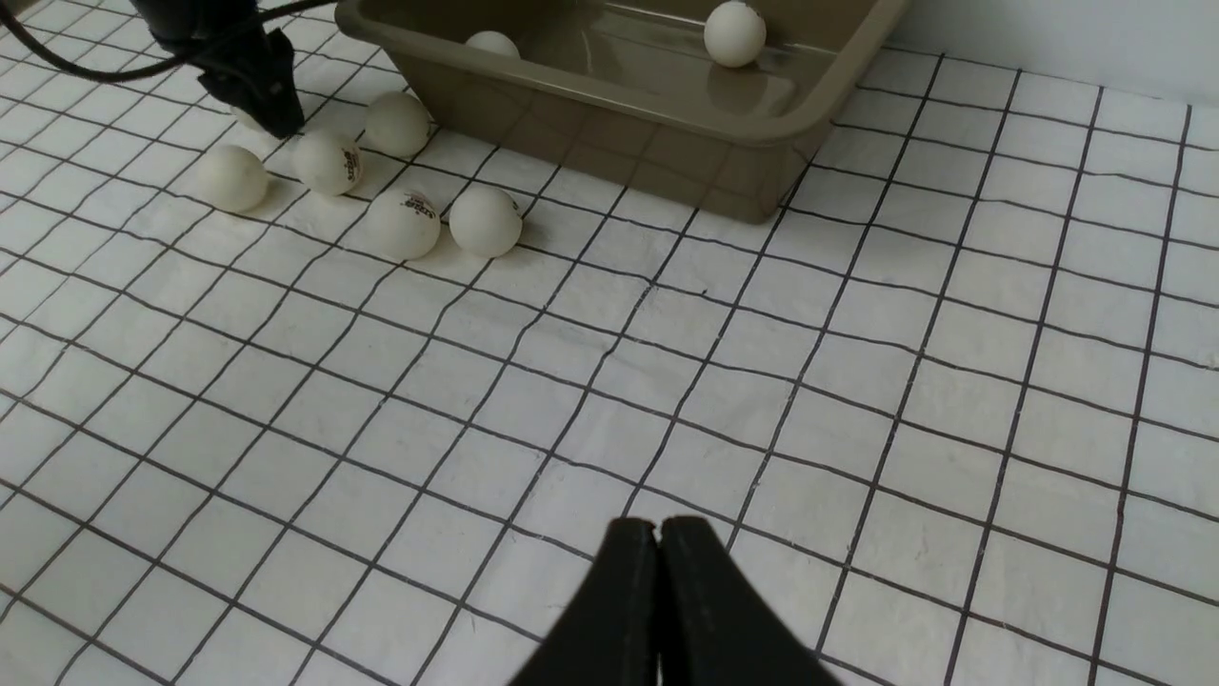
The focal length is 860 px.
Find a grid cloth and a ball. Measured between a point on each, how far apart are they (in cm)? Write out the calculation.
Grid cloth: pixel (336, 439), depth ≈ 44.1 cm
Ball: pixel (484, 220), depth ≈ 48.4 cm
Gap across the image ≈ 13.7 cm
Depth gap = 48.4 − 44.1 = 4.3 cm
Distance = √(gap across the image² + depth gap²) = √(13.7² + 4.3²) = 14.4 cm
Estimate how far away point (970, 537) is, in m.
0.37
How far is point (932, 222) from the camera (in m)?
0.49
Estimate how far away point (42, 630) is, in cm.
39.5
